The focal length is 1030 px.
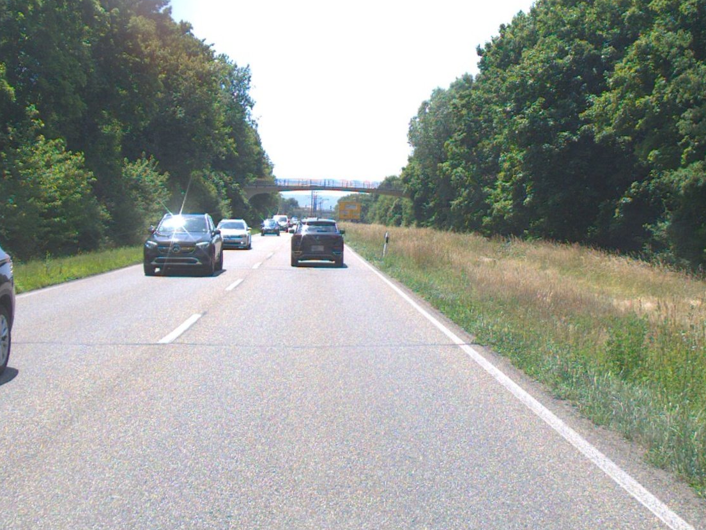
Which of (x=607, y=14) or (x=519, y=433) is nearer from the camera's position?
(x=519, y=433)

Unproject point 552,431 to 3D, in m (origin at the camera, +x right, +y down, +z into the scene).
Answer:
(1.46, 1.16, 7.62)

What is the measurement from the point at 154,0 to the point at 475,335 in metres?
69.6

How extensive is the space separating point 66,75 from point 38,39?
203cm

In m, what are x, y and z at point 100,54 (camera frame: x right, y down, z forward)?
(-13.86, -11.00, 56.14)

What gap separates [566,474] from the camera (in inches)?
249

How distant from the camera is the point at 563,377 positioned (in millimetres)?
9744

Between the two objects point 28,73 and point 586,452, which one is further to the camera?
point 28,73

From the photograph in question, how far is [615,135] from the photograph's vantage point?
50.2 metres

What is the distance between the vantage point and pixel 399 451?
698cm

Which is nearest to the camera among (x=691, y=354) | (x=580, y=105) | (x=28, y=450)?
(x=28, y=450)

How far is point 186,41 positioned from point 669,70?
43.2 metres

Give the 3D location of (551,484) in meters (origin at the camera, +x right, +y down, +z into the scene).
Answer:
(1.16, 1.22, 6.11)

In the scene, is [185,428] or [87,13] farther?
[87,13]

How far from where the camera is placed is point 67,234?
126ft

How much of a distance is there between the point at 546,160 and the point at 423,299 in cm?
3282

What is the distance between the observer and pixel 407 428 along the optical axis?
7710 mm

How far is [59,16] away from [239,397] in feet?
138

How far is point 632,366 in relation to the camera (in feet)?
33.4

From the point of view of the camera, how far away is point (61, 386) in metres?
9.49

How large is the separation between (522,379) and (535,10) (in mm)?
60283

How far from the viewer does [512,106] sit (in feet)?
176

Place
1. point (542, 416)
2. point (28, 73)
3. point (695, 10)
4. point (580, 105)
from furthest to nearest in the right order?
point (580, 105)
point (28, 73)
point (695, 10)
point (542, 416)
